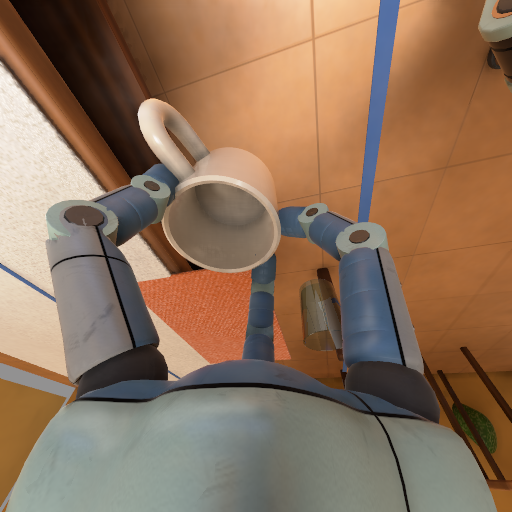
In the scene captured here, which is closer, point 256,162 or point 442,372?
point 256,162

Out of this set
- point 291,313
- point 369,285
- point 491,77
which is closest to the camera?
point 369,285

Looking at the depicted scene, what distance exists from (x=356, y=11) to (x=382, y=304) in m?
0.628

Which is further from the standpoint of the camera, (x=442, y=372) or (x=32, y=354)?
(x=442, y=372)

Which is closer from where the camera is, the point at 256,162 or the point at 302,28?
the point at 256,162

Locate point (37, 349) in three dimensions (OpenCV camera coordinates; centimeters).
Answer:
(-61.1, 26.2, 55.9)

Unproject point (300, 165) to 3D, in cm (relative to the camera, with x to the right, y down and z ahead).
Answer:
(13.4, -27.2, 60.1)

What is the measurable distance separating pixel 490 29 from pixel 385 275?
316mm

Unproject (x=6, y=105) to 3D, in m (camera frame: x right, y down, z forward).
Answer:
(-0.217, -0.131, 0.174)

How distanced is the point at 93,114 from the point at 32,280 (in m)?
0.298

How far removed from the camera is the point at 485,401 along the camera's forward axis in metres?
1.548

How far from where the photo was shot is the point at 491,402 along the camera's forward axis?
1536mm

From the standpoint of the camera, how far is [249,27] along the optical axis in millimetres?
418

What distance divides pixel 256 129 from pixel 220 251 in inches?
20.26

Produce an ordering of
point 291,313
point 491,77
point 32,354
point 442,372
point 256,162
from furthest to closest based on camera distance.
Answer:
point 442,372
point 291,313
point 32,354
point 491,77
point 256,162

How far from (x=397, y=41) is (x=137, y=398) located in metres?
0.696

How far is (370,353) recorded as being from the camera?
0.050 metres

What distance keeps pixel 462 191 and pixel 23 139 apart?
99.2 centimetres

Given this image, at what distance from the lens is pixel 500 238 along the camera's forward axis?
0.754 m

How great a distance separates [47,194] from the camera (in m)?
0.230

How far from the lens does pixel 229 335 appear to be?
45.7 cm

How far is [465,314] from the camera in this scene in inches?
43.55

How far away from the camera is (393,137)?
1.782 feet
